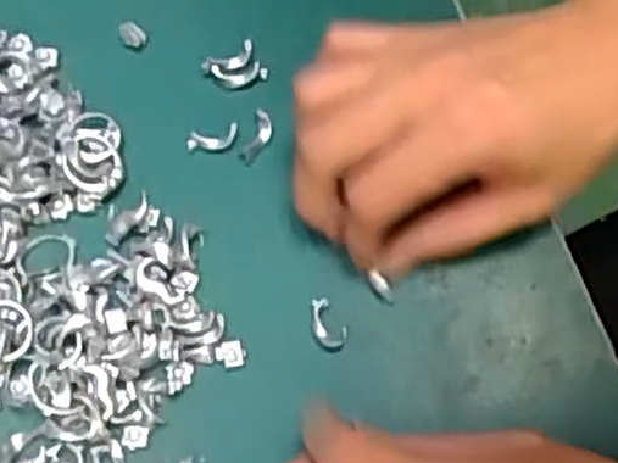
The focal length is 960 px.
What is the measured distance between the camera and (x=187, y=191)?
14.18 inches

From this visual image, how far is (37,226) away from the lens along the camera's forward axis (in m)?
0.360

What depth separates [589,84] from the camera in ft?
1.029

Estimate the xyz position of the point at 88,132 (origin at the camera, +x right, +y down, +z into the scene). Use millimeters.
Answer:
(-82, -36, 364)

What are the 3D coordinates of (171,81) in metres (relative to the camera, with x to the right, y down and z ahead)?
(-0.053, -0.057, 0.380)

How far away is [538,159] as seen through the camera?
312 millimetres

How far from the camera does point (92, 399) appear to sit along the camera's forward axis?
1.074 feet

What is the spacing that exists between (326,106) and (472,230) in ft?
0.216

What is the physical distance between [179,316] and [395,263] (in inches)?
3.12

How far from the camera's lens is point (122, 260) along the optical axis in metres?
0.350

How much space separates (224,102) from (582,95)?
0.438ft

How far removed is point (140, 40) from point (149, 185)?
2.38 inches

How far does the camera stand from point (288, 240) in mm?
354

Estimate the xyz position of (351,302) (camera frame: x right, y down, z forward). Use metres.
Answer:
(0.015, 0.026, 0.344)

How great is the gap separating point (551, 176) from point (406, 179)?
50mm

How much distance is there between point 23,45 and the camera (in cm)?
38.2

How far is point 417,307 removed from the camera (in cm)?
34.6
